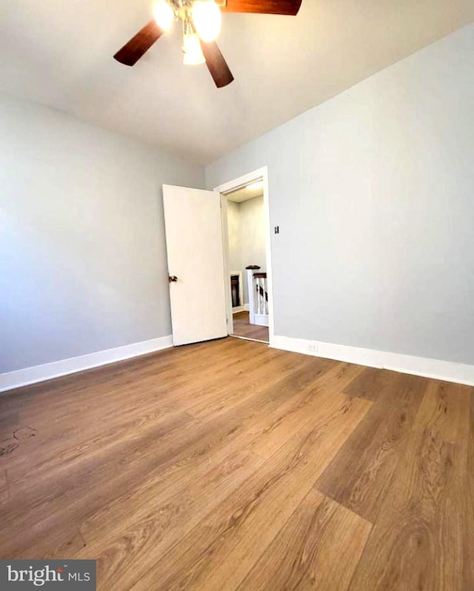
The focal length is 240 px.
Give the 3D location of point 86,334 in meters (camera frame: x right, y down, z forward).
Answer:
(-1.61, 0.42, 2.61)

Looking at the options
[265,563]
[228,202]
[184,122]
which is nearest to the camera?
[265,563]

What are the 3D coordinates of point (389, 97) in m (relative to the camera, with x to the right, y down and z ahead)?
(1.25, -1.63, 2.01)

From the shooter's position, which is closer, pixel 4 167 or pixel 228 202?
pixel 4 167

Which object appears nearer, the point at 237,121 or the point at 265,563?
the point at 265,563

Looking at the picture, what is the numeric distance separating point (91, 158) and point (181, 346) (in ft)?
7.81

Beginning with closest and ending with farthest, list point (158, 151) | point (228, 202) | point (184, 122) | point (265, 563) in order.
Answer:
point (265, 563), point (184, 122), point (158, 151), point (228, 202)

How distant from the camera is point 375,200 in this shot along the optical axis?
2154 mm

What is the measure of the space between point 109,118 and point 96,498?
313 cm

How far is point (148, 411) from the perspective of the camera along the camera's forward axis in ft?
5.63

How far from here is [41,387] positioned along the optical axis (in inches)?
86.8

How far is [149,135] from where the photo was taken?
2838mm

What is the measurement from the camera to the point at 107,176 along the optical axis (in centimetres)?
272

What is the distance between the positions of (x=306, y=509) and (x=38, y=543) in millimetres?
993

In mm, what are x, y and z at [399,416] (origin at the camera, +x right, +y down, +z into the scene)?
(1002, 747, 1506)

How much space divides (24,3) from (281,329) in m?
3.13

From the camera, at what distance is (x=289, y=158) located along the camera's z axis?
2.68m

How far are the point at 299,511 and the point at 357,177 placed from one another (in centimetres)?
247

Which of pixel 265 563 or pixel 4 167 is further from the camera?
pixel 4 167

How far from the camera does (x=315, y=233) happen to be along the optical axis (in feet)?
8.38

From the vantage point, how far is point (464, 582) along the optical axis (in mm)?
718

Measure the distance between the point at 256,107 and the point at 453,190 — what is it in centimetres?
186

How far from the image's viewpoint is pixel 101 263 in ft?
8.86
